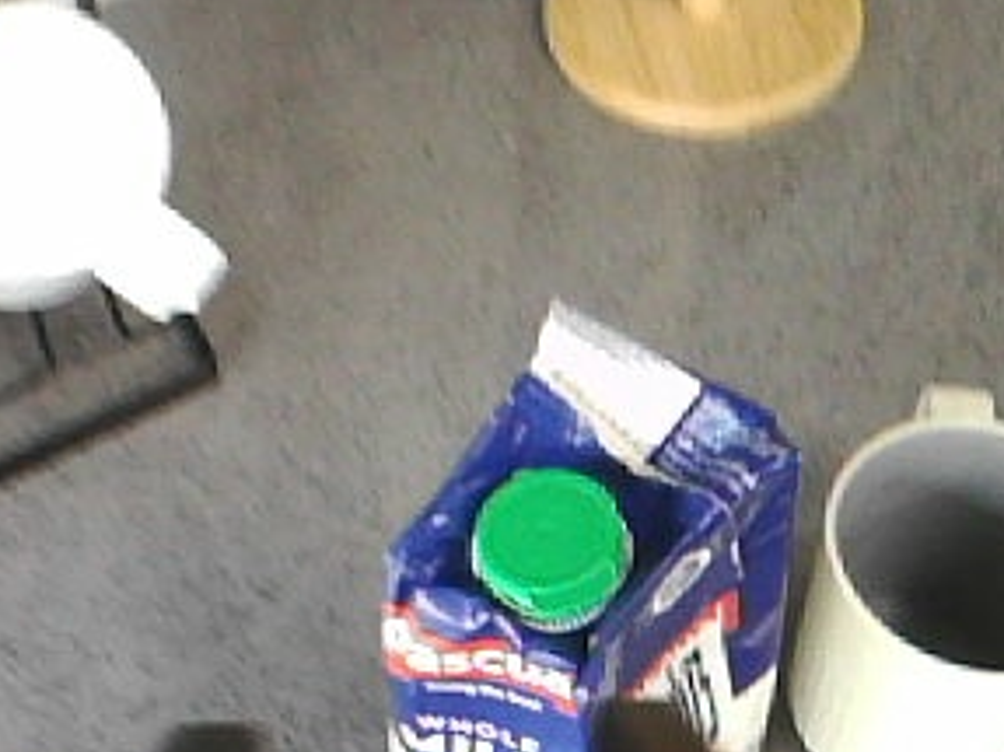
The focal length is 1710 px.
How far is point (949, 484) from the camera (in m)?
0.506
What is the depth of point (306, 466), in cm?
60.8
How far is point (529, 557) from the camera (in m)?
0.357
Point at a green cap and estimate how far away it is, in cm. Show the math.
Pixel: (554, 550)
Opposite edges: (496, 489), (608, 600)
Apparent size = √((608 − 496)² + (600 − 489)²) = 158 px
Physical size ≈ 3.3 cm
Depth = focal length × physical size / apparent size = 1710 × 3.3 / 158 = 35.7 cm
